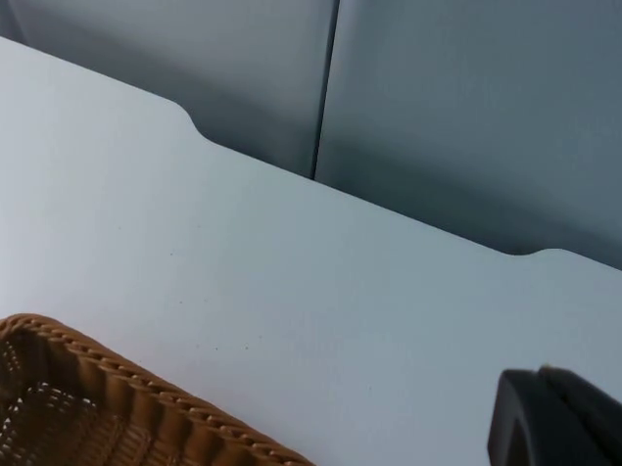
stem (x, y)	not visible
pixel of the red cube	not in the image
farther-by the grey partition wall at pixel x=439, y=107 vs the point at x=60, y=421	0.09 m
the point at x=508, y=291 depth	0.59 m
